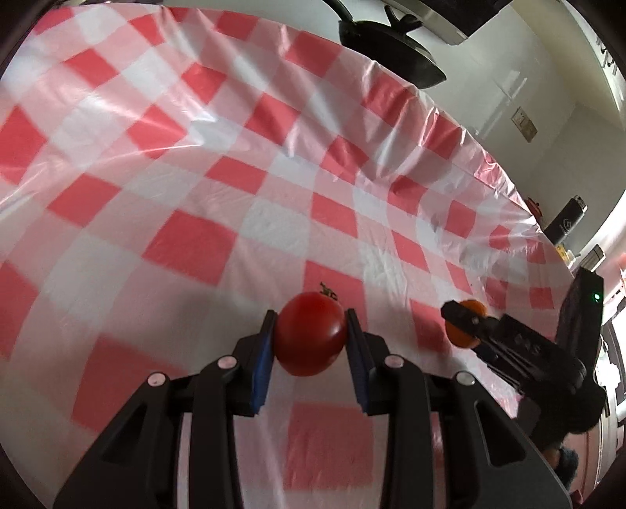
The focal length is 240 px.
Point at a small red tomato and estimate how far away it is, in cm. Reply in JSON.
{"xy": [309, 329], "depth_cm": 9.9}
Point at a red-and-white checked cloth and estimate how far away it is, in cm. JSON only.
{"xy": [194, 166], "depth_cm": 20.9}
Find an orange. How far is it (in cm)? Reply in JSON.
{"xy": [461, 340], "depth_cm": 17.9}
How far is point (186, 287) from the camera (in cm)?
13.2
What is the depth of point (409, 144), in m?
0.280
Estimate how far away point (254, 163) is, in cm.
25.9
